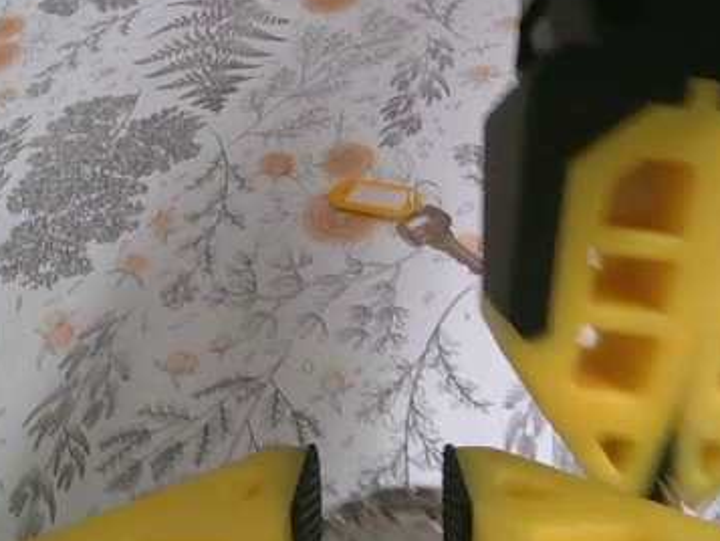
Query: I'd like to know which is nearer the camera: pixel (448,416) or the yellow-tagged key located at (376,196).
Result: Pixel (448,416) is closer to the camera.
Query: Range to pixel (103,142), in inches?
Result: Looks like 17.9in.
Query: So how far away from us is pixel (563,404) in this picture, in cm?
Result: 10.8cm, roughly.
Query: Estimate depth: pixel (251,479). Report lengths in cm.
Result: It's 8.3cm away.
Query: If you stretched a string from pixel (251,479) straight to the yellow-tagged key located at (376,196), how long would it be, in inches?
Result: Best guess: 12.5in.
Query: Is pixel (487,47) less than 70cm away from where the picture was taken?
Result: Yes.
